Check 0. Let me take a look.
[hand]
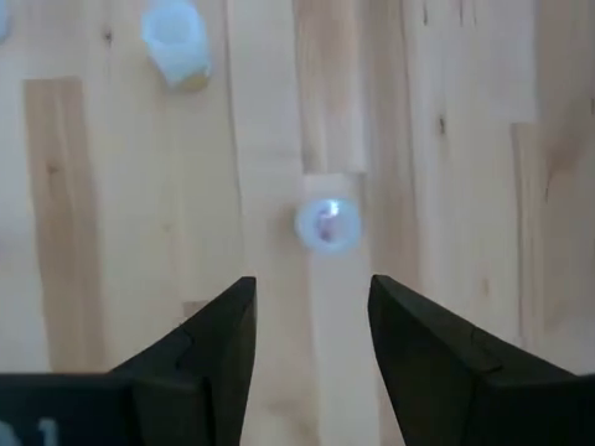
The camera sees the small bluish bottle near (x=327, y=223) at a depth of 23.9 cm.
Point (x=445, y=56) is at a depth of 29.0 cm.
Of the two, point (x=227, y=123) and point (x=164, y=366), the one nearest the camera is point (x=164, y=366).
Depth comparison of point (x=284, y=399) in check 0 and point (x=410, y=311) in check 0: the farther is point (x=284, y=399) in check 0.
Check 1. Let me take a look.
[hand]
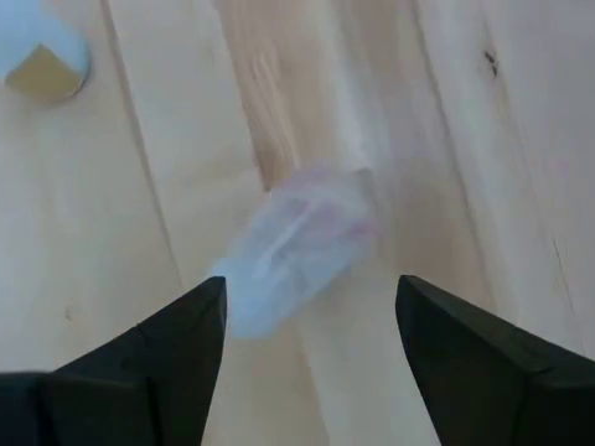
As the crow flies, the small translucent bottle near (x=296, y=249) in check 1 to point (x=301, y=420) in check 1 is 7.2 cm.
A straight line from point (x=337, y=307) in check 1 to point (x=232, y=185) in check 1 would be 6.7 cm long.
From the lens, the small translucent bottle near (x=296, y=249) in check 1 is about 16.1 cm away.
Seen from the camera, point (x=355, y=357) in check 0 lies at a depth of 28.5 cm.
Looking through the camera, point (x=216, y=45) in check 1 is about 16.8 cm away.
